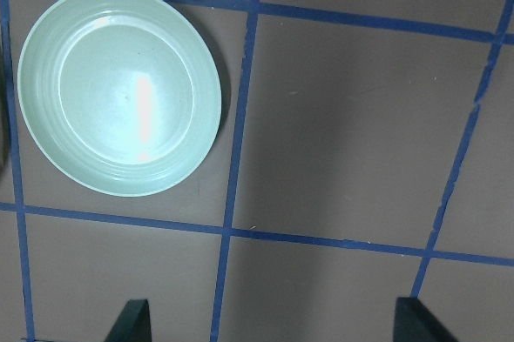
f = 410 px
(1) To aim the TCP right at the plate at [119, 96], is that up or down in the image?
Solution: Up
